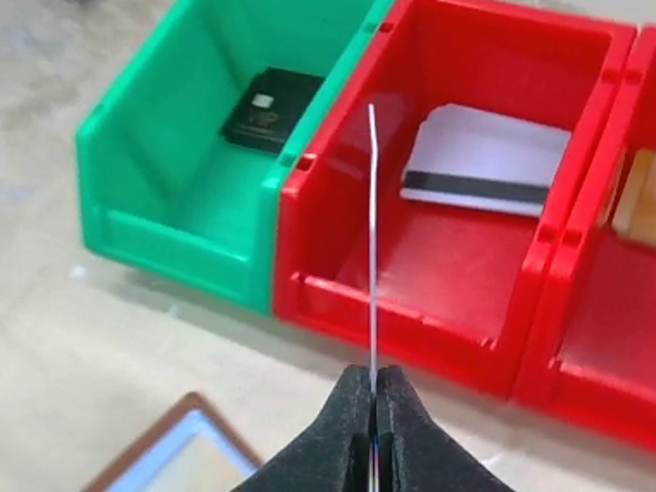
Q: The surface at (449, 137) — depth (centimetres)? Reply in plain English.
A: The estimated depth of the surface at (449, 137) from the camera is 39.0 cm.
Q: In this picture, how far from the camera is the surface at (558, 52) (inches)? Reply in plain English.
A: Relative to the camera, the surface at (558, 52) sits at a depth of 13.3 in.
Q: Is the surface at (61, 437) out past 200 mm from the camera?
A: yes
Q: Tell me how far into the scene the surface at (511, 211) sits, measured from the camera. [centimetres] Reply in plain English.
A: The depth of the surface at (511, 211) is 35.6 cm.
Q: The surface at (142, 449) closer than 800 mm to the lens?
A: yes
